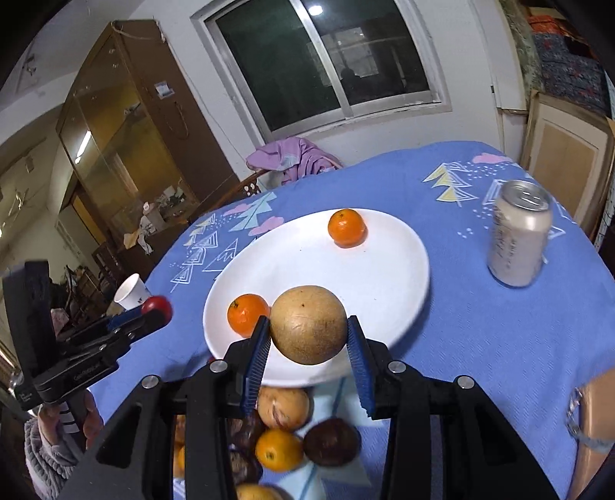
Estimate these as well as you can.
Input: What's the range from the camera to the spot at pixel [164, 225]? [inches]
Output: Maybe 47.4 inches.
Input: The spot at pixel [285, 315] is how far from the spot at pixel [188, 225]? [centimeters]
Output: 114.9 centimeters or so.
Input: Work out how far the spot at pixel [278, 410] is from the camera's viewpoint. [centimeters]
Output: The spot at pixel [278, 410] sits about 15.7 centimeters away.
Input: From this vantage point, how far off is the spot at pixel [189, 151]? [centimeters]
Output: Close to 109.5 centimeters.
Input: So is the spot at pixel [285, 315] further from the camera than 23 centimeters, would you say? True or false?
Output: false
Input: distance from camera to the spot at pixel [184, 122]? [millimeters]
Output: Estimated at 1035 millimeters.
